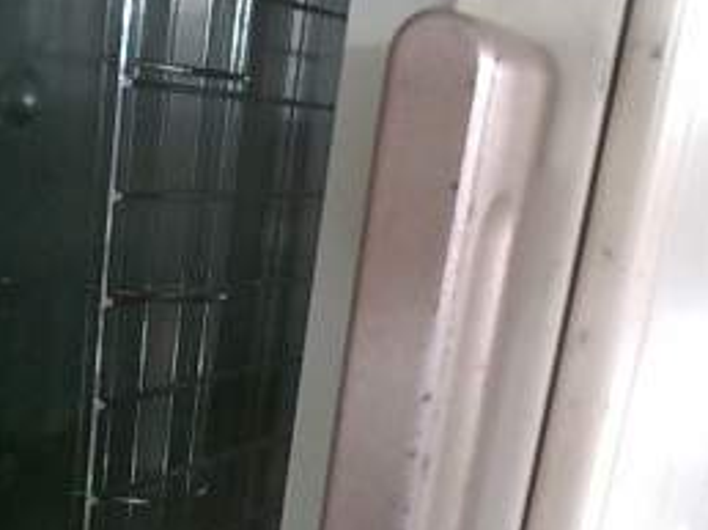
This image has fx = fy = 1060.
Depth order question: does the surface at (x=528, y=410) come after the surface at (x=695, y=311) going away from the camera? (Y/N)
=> N
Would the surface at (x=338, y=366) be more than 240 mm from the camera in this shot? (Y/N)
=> N
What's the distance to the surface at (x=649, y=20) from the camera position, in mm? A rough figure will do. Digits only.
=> 131
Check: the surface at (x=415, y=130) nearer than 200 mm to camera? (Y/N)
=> Y
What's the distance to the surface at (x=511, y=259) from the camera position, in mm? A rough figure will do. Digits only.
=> 135
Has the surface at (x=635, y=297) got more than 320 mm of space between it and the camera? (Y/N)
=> N
